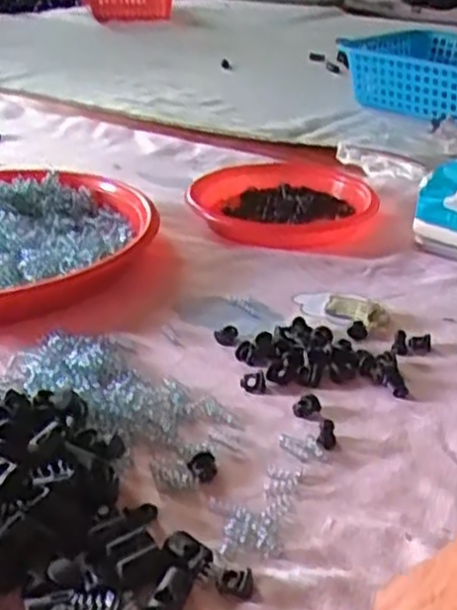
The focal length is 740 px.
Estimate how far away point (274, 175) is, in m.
0.666
